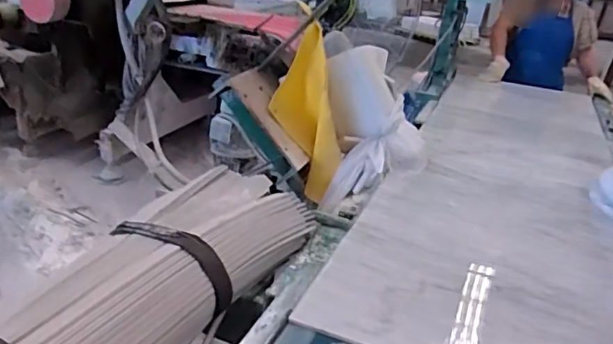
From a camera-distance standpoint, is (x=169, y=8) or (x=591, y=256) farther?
(x=169, y=8)

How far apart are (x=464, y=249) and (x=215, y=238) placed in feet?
1.738

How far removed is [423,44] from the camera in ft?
8.051

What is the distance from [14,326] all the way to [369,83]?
1.032 metres

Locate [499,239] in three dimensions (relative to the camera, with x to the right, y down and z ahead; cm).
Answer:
(43.9, 15.4, 125.9)

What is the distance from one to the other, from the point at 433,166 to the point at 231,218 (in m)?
0.654

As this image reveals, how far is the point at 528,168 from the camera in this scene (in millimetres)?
1687

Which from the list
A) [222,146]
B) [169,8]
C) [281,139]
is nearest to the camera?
[281,139]

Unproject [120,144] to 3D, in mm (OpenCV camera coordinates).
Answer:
(-953, -140, 2838)

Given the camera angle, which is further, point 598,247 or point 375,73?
point 375,73

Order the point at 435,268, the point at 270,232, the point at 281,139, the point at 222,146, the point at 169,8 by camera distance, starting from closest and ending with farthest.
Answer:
the point at 435,268
the point at 270,232
the point at 281,139
the point at 222,146
the point at 169,8

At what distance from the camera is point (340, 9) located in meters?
2.384

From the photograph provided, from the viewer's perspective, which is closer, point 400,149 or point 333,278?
point 333,278

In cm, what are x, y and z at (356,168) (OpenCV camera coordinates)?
(13.3, -0.8, 149.2)

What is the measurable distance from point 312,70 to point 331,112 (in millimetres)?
124

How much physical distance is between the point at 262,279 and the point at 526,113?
1.571m

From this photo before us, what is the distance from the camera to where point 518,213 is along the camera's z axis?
4.517 feet

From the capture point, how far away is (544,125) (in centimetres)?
215.1

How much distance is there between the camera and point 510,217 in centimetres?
135.6

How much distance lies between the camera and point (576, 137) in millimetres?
2030

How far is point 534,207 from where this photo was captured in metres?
1.407

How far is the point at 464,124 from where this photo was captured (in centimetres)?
202.4

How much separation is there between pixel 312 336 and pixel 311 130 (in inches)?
29.93
